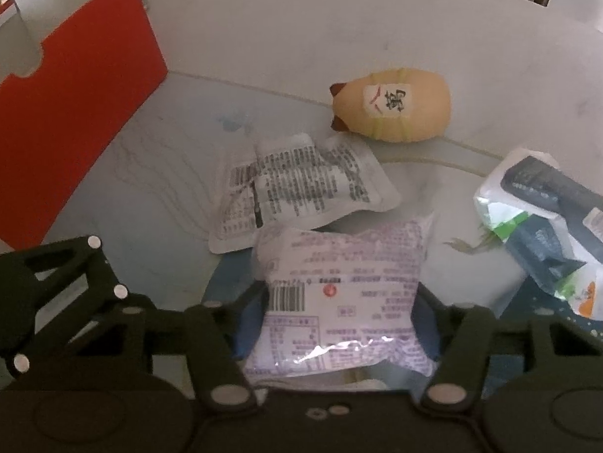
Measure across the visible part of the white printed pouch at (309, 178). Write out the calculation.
Real size ≈ 10.5 cm
Endpoints: (214, 204), (377, 161)
Size in the image = √((377 - 214)² + (204 - 161)²) = 169 px
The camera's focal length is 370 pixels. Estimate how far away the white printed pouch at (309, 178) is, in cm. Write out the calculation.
Distance from the camera = focal length × real size / size in the image = 370 × 10.5 / 169 = 23.0 cm
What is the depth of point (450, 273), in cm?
19.7
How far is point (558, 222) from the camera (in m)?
0.152
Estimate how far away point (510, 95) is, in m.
0.276
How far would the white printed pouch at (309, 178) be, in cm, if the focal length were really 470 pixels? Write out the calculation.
Distance from the camera = focal length × real size / size in the image = 470 × 10.5 / 169 = 29.2 cm
